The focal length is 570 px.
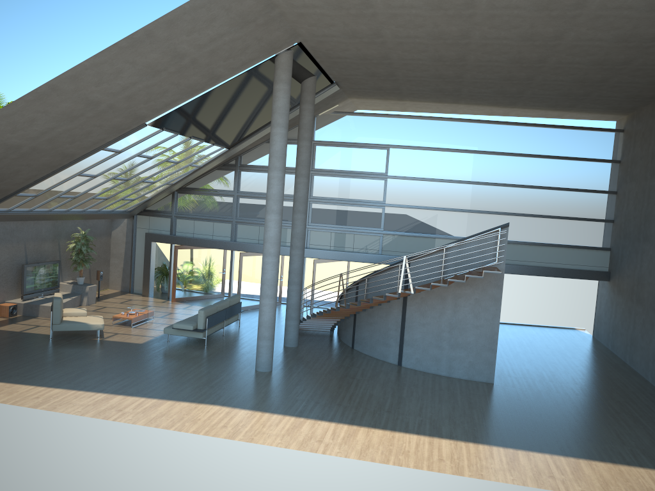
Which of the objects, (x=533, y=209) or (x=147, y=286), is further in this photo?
(x=147, y=286)

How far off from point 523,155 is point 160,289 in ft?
45.8

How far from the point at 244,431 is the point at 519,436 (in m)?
4.69

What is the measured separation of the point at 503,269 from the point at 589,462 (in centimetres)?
466

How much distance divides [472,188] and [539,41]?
7465 millimetres

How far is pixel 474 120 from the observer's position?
17708 mm

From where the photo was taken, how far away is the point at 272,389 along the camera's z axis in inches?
445

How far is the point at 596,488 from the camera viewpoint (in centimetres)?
810

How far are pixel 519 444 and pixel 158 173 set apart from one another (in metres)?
12.2

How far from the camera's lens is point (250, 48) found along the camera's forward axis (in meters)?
11.2

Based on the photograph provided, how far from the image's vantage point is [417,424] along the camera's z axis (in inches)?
395

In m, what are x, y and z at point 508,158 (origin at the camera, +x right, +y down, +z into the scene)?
(5.68, -2.72, 17.83)

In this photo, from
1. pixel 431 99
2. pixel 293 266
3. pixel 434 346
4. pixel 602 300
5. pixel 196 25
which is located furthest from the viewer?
pixel 602 300

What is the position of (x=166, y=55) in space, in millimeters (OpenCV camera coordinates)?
(-2825, -3330, 9960)

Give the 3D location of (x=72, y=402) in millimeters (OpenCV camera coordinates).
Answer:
(-4443, 2737, 9887)

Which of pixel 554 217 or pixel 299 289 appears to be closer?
pixel 299 289

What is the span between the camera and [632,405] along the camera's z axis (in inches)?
470

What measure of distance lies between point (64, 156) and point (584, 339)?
16095mm

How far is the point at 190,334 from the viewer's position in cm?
1417

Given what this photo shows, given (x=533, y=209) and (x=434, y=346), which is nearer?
(x=434, y=346)

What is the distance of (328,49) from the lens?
12.4m

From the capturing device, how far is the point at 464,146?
17.9 metres

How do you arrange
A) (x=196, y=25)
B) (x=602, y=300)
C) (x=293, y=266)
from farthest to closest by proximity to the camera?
(x=602, y=300) → (x=293, y=266) → (x=196, y=25)
